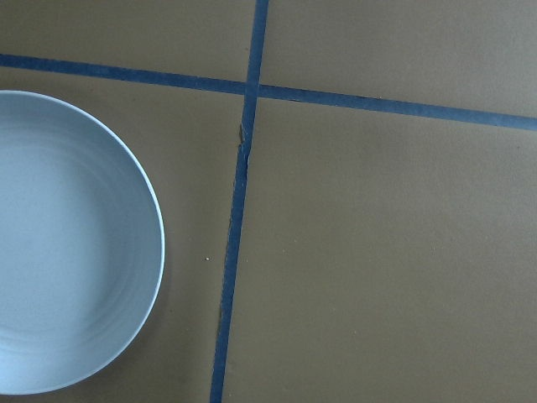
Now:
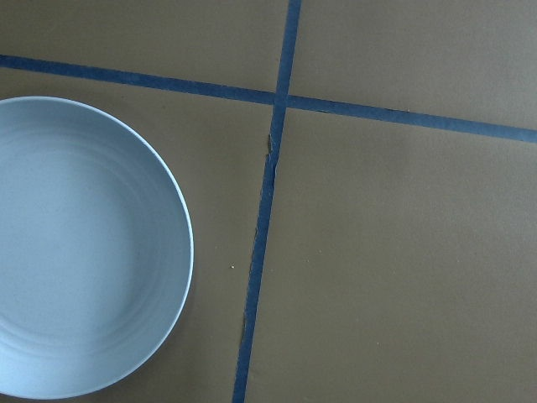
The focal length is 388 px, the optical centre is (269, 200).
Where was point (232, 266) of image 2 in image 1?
[206, 258]
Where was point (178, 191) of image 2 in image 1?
[148, 185]
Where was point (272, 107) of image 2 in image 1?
[243, 97]
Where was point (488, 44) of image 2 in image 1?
[459, 28]
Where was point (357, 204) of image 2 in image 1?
[330, 193]
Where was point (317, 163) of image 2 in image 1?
[290, 152]
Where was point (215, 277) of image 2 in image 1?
[190, 269]
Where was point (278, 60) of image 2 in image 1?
[248, 49]
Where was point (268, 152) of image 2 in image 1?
[241, 142]
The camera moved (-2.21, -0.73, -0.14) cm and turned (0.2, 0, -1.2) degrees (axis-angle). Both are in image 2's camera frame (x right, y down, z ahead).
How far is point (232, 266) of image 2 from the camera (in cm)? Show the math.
Match in image 1: (206, 258)
Lens distortion: small
Without the rotation = (206, 258) rotated by (-0.2, 0, 1.2) degrees = (205, 258)
Parallax in x = 205 - 232 = -27 px
Pixels from centre = 205 - 269 = -64 px
Depth = (focal length × move right - pixels from centre × move ahead) / parallax = (388 × (-2.21) - (-64) × (-0.14)) / (-27) = (-857.48 - 8.96) / (-27) = -866.44 / (-27) = 32.1 cm
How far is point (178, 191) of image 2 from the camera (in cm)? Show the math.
Match in image 1: (148, 185)
Lens distortion: small
Without the rotation = (148, 185) rotated by (-0.2, 0, 1.2) degrees = (148, 184)
Parallax in x = 148 - 178 = -30 px
Pixels from centre = 148 - 269 = -121 px
Depth = (focal length × move right - pixels from centre × move ahead) / parallax = (388 × (-2.21) - (-121) × (-0.14)) / (-30) = (-857.48 - 16.94) / (-30) = -874.42 / (-30) = 29.1 cm
